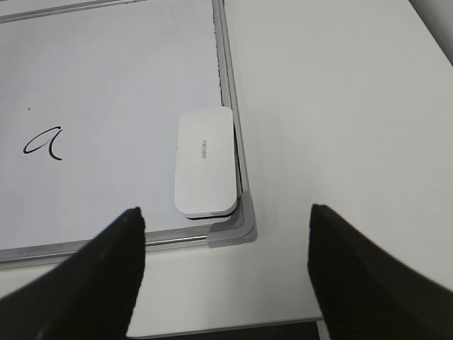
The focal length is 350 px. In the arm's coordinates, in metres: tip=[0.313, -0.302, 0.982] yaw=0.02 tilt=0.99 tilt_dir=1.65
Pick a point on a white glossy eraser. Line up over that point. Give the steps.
White glossy eraser: at (205, 176)
Where the gripper would land: (244, 316)
Error right in the picture ≈ -0.035 m
Error up in the picture ≈ 0.137 m
Picture right, in the arm's axes = (cos(yaw), sin(yaw)) = (cos(0.02), sin(0.02)) = (1.000, 0.020)
Picture up, in the arm's axes = (-sin(yaw), cos(yaw)) = (-0.020, 1.000)
Move = error right × picture right + error up × picture up = -0.035 × (1.000, 0.020) + 0.137 × (-0.020, 1.000) = (-0.038, 0.136) m
New position = tip + move = (0.313, -0.302) + (-0.038, 0.136) = (0.275, -0.166) m
Length of the move = √((-0.038)² + 0.136²) = 0.141 m
Lined up before the move (within 0.02 m)? 0.141 ≥ 0.02, so no
